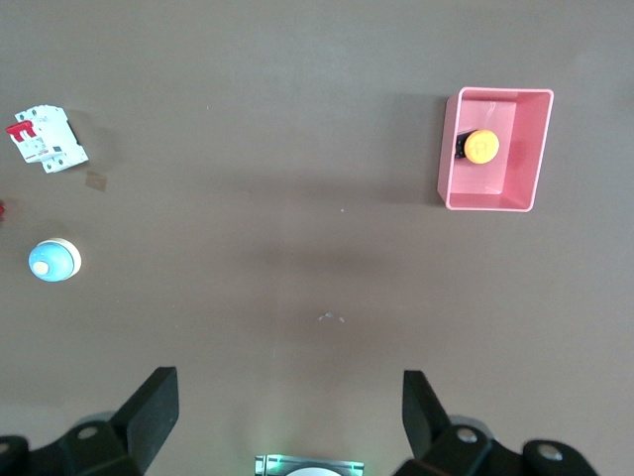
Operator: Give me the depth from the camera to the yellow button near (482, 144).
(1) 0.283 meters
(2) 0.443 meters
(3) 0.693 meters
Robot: 2
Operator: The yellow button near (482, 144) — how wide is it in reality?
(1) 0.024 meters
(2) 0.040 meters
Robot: 2
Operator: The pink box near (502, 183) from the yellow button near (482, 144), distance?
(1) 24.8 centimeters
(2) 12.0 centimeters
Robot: 2
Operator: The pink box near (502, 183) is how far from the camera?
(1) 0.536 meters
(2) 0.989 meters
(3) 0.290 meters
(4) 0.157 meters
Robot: 1
